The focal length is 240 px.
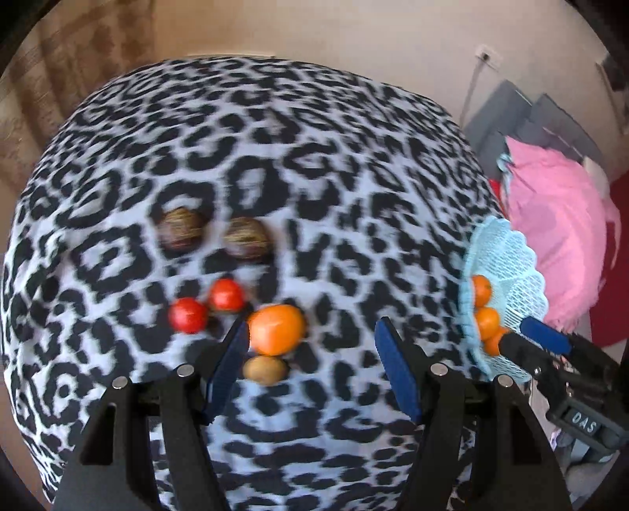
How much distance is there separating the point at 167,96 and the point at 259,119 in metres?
0.156

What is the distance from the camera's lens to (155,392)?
0.209 feet

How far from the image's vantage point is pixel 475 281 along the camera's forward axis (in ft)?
0.766

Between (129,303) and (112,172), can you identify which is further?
(112,172)

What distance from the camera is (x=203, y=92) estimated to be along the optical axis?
251mm

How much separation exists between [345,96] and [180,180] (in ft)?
0.925

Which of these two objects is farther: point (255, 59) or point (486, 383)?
point (255, 59)

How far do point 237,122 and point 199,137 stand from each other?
0.049 meters

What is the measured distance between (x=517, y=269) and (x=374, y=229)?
0.832ft

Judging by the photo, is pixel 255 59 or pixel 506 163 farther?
pixel 506 163

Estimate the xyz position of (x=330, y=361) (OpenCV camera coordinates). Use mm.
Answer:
(15, 87, 194)

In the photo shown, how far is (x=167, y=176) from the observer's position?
203mm

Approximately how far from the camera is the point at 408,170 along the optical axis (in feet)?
0.945

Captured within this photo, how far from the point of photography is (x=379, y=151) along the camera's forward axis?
28.7 centimetres

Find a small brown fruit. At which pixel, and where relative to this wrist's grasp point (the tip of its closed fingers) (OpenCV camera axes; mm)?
(265, 368), offset (-34, 45, 31)

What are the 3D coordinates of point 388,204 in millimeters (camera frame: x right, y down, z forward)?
(86, -62, 260)

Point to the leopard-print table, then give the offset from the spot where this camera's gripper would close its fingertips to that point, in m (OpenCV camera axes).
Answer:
(274, 157), offset (-0.039, -0.142, 0.107)

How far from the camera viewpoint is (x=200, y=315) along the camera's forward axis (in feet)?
0.533

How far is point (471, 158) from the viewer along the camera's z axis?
36.5cm
